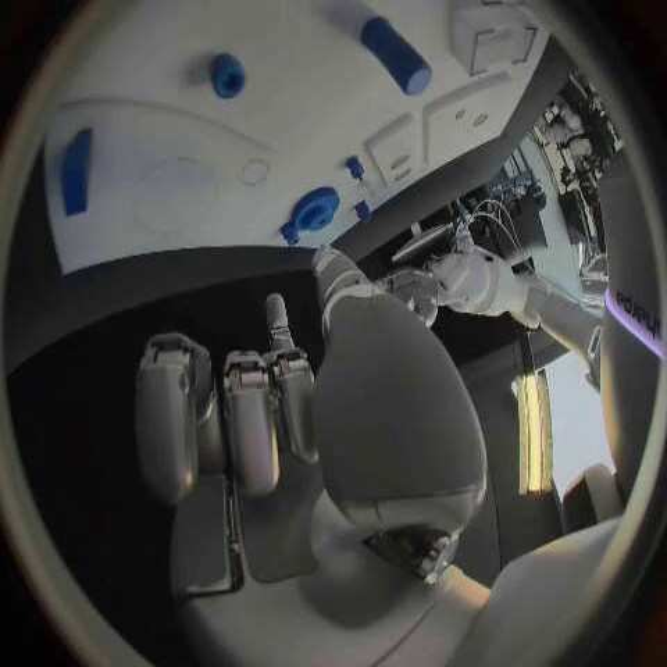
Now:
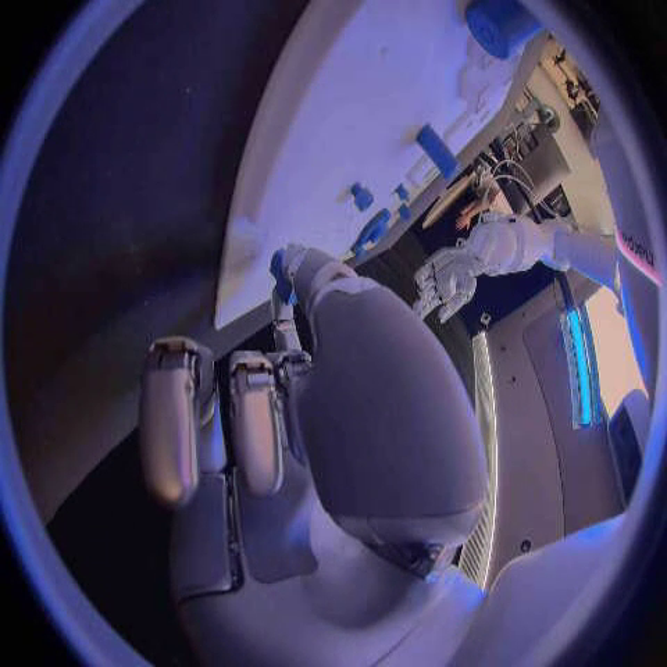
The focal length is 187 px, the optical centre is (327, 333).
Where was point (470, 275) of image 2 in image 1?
[431, 303]
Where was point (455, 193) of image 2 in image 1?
[429, 237]
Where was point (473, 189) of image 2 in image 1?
[447, 239]
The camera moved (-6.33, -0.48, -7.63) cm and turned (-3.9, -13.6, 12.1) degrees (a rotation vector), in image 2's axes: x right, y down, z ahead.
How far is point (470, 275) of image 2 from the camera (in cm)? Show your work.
In image 1: (431, 303)
Lens distortion: too large to triangulate
Depth by eye: about 29.1 cm
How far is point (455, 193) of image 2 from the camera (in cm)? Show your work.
In image 1: (429, 237)
Lens distortion: too large to triangulate
Depth by eye: about 115.5 cm
